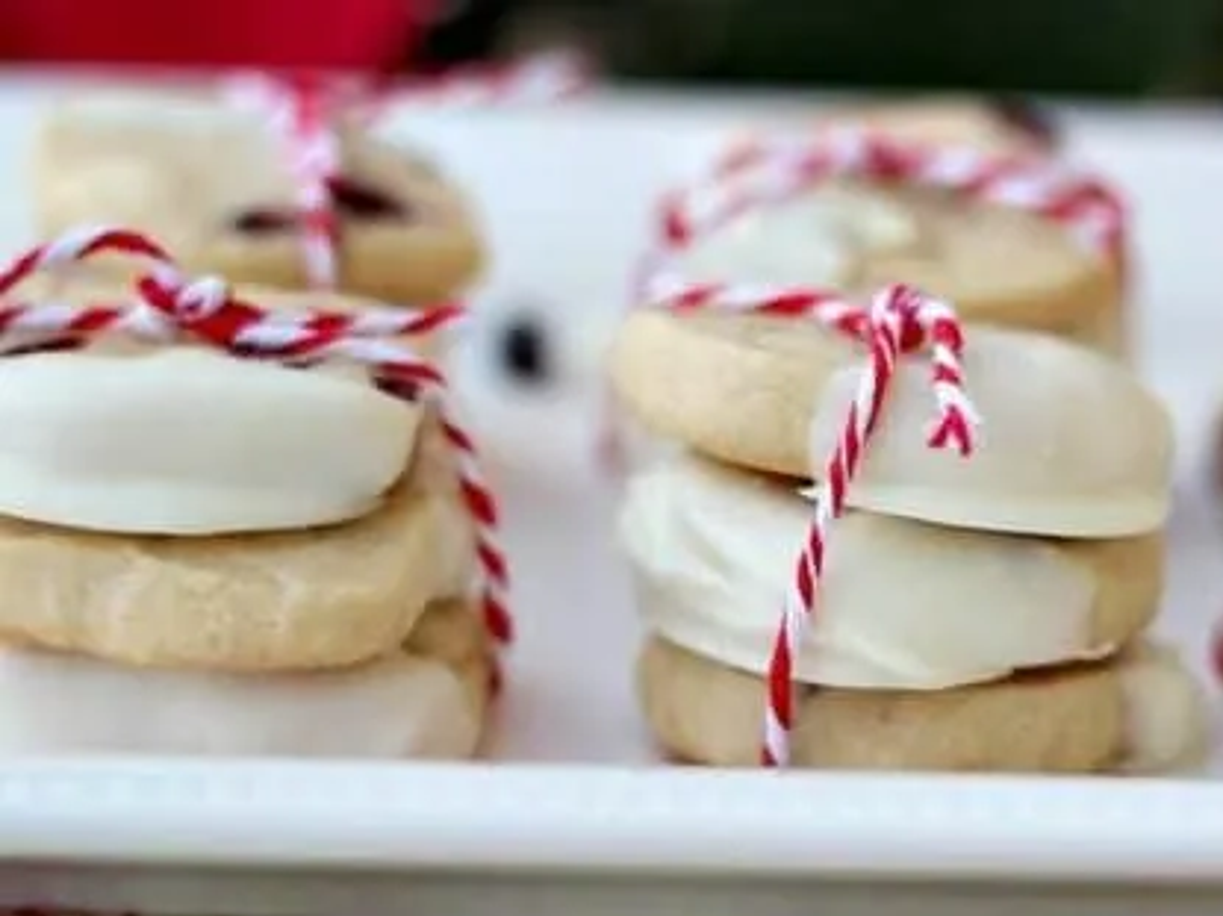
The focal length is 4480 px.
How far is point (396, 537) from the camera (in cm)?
42.0
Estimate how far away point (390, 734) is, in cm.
42.3
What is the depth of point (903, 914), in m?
0.412
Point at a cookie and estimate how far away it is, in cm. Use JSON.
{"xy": [935, 723], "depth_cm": 42.6}
